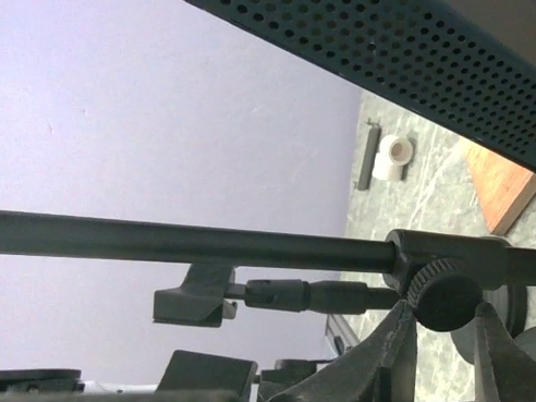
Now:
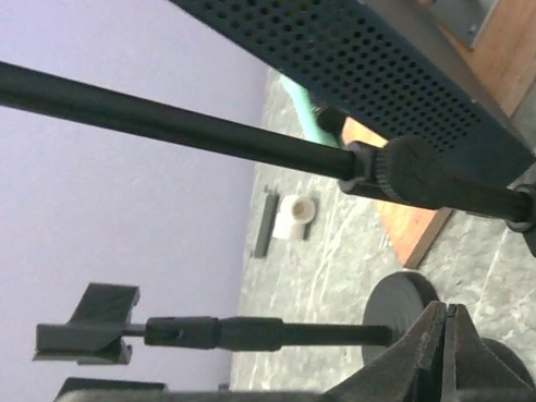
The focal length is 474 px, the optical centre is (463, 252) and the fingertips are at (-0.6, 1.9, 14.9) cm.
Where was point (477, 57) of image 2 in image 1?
out of view
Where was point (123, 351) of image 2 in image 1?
[227, 309]
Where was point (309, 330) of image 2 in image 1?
[391, 294]
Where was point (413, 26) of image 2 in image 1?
[496, 0]
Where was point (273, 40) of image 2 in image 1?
[330, 45]
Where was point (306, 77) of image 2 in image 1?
[370, 80]
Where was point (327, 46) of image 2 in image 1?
[390, 46]
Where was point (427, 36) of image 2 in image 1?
[515, 6]
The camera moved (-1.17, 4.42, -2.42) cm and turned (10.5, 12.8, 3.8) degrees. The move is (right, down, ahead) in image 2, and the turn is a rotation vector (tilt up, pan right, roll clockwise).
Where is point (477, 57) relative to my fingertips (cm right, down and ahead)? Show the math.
Match in image 1: out of view, so can't triangulate
Depth by eye: about 35.2 cm
Right of the camera = (x - centre x) * depth / focal length = (477 - 463) * 35.2 / 474 = 1.0 cm
Down from the camera = (y - centre y) * depth / focal length = (57 - 252) * 35.2 / 474 = -14.5 cm
From the fingertips = (right, down, depth) - fingertips = (1.0, -14.5, 35.2) - (-0.6, 1.9, 14.9) = (1.6, -16.4, 20.3) cm
Between the fingers? no
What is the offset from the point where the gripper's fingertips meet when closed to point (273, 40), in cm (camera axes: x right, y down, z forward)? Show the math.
Match in image 1: (330, 45)
Lens distortion: small
Without the rotation = (330, 45) rotated by (-10.5, -12.8, -3.8) degrees = (207, 141)
Parallax in y = 141 - 40 = 101 px
Pixels from centre = 141 - 252 = -111 px
Depth = (focal length * move down - pixels from centre * move ahead) / parallax = (474 * 4.42 - (-111) * (-2.42)) / 101 = (2095.08 - 268.62) / 101 = 1826.46 / 101 = 18.1 cm
Right of the camera = (x - centre x) * depth / focal length = (273 - 463) * 18.1 / 474 = -7.3 cm
Down from the camera = (y - centre y) * depth / focal length = (40 - 252) * 18.1 / 474 = -8.1 cm
From the fingertips = (right, down, depth) - fingertips = (-7.3, -8.1, 18.1) - (-0.6, 1.9, 14.9) = (-6.7, -10.0, 3.2) cm
Between the fingers? no
